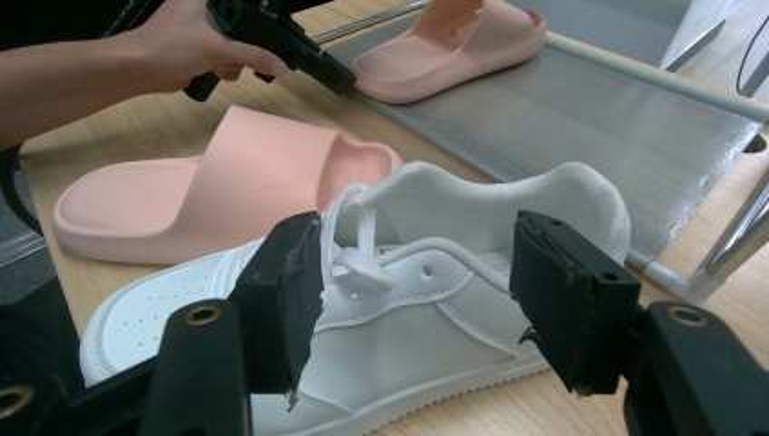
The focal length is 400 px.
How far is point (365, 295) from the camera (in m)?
0.160
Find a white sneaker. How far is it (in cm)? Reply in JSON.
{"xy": [423, 322], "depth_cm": 16.1}
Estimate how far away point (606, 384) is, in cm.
7.5
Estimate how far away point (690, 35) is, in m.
1.553
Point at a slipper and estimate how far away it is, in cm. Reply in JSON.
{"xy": [162, 211], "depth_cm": 27.4}
